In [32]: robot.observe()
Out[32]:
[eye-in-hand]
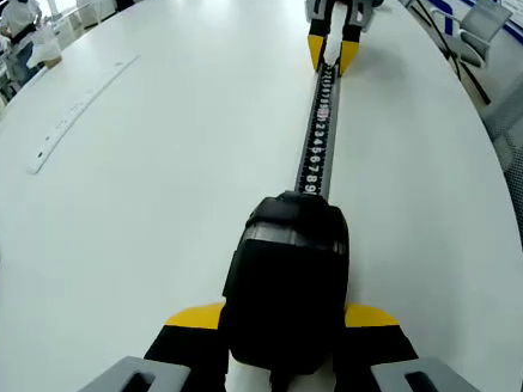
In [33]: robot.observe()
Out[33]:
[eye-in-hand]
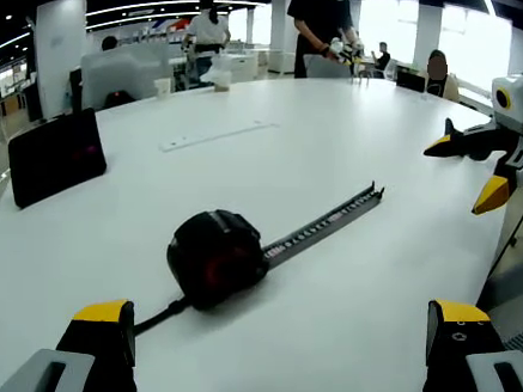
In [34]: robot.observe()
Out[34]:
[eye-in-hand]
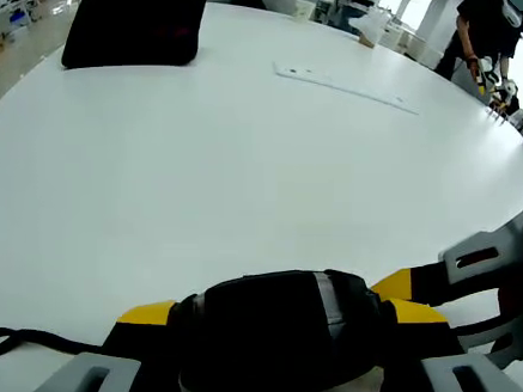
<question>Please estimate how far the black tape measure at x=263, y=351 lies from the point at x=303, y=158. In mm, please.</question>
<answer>211</answer>
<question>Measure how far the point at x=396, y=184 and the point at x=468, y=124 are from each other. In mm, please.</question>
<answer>561</answer>
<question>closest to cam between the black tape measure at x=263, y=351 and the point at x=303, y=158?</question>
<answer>black tape measure at x=263, y=351</answer>
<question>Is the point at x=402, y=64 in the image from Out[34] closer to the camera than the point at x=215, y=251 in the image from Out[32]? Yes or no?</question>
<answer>No.</answer>
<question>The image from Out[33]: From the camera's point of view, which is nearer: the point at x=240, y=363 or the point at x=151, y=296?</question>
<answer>point at x=240, y=363</answer>
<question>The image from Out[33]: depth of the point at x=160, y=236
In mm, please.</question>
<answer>315</answer>
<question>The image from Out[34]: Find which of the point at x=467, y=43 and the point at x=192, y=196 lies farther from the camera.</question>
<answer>point at x=467, y=43</answer>
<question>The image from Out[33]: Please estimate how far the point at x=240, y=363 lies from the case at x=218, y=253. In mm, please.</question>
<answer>103</answer>
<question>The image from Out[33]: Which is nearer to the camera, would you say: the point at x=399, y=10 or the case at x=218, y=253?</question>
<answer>case at x=218, y=253</answer>
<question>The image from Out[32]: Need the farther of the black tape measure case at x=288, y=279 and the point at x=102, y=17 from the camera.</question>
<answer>point at x=102, y=17</answer>
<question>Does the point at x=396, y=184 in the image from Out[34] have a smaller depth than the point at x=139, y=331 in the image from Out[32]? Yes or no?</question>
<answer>No.</answer>
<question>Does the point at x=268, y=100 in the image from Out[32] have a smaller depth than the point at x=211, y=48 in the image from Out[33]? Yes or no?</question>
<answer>Yes.</answer>
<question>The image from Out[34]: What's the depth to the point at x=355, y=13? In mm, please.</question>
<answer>2046</answer>
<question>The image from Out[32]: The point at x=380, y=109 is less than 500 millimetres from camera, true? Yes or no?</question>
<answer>Yes.</answer>
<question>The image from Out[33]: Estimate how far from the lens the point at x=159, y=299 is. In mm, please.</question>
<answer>238</answer>
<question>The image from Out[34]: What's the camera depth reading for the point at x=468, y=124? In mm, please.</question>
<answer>537</answer>
